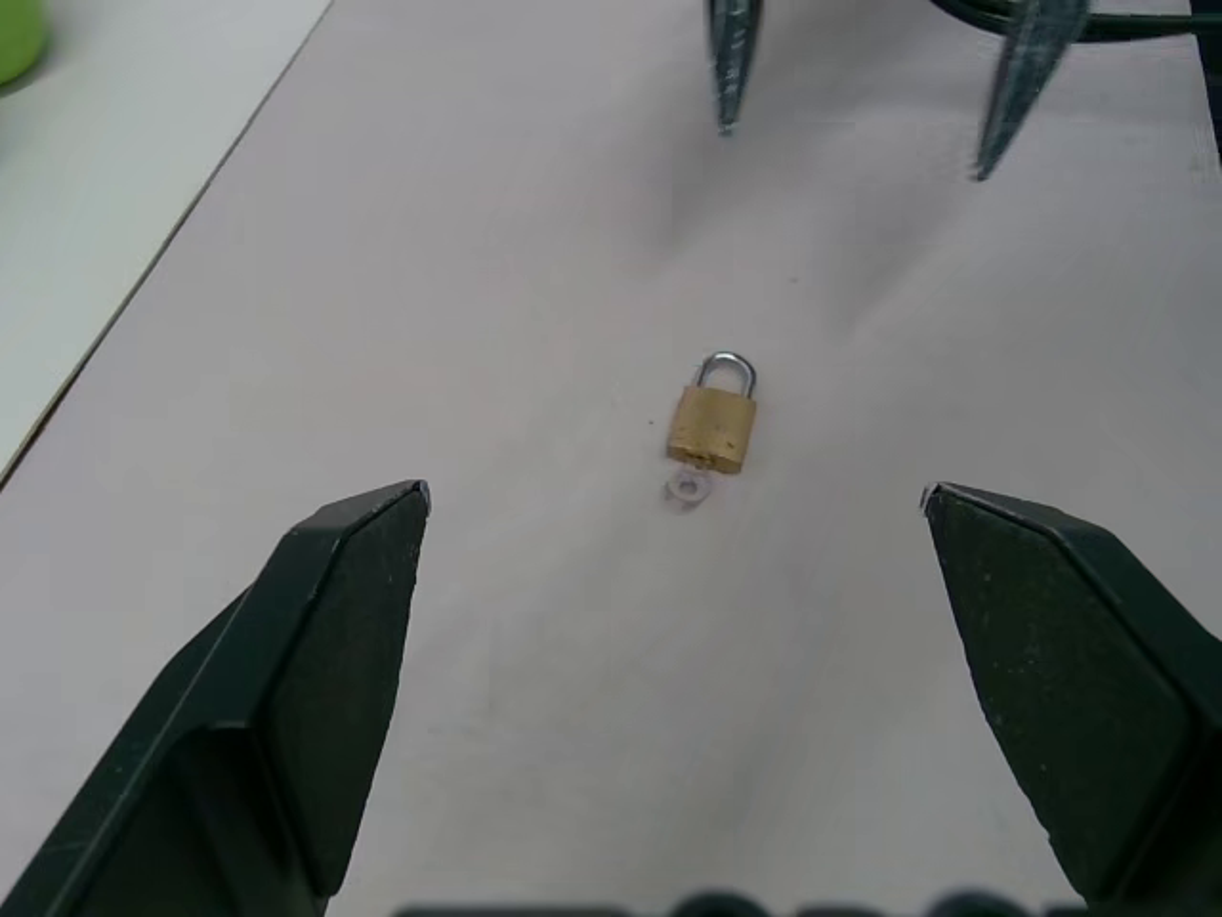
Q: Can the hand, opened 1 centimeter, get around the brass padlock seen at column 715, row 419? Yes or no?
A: No.
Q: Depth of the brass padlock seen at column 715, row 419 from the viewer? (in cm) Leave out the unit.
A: 22.2
